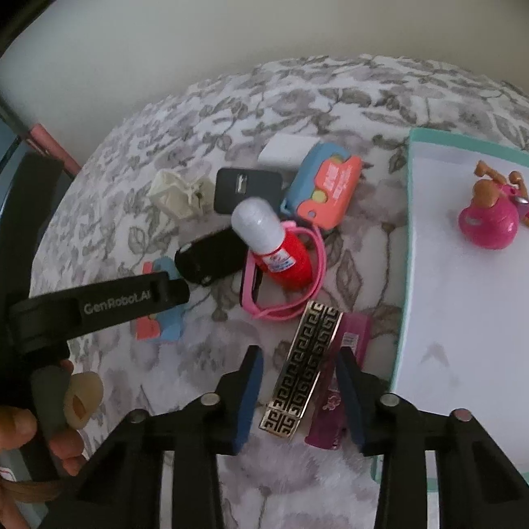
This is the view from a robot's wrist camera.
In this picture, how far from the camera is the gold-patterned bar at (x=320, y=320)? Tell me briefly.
Maybe 13.4 centimetres.
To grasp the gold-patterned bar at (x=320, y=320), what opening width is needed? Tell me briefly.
Something like 2.0 centimetres.
